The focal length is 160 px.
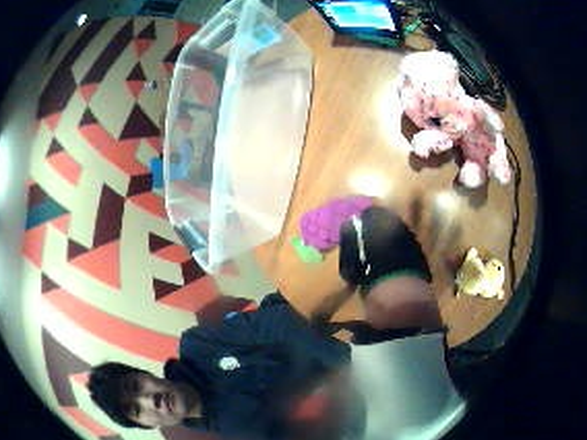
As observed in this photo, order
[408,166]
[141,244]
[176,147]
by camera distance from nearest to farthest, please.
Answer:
[408,166] → [176,147] → [141,244]

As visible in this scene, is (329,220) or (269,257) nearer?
(329,220)

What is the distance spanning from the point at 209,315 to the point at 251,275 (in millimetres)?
573

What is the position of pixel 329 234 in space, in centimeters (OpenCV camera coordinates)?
(4.9, 1.9, 21.7)

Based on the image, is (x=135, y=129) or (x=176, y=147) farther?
(x=135, y=129)

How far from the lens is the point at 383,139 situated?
0.20m

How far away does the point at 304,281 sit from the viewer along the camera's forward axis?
33.6 cm

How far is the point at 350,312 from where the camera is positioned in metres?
0.28

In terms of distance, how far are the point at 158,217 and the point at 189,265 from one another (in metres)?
0.68

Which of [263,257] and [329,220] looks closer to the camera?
[329,220]

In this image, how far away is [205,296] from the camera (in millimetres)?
1095

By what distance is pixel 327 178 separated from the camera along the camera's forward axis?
0.27 meters

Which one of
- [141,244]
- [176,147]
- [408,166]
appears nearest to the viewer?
[408,166]

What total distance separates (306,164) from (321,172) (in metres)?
0.03

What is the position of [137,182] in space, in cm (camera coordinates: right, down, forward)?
(-179.1, -44.3, 128.6)

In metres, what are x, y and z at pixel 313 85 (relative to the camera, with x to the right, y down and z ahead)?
(0.045, -0.245, 0.239)

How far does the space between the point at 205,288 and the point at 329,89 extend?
1463 millimetres

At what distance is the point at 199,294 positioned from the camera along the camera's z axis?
1081 millimetres

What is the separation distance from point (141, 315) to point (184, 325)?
0.33m

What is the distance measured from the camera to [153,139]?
4.627 ft

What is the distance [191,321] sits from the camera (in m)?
0.88

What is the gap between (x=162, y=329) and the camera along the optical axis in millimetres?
711

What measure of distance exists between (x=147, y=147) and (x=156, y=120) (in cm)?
40.5
